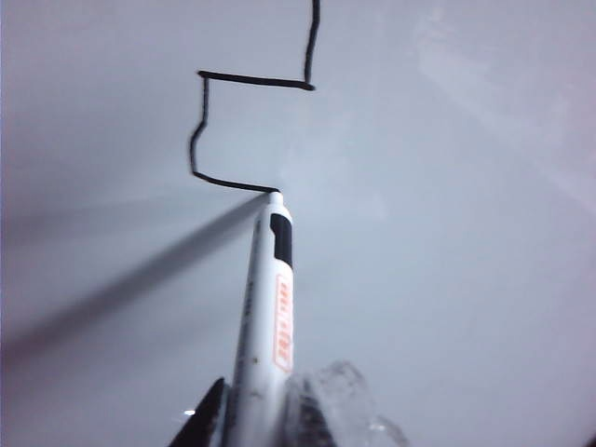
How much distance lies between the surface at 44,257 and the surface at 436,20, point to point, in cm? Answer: 19.8
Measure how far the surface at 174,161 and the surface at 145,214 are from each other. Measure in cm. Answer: 3.1
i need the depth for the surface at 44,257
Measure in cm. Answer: 20.1
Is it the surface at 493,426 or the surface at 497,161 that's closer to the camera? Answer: surface at 497,161
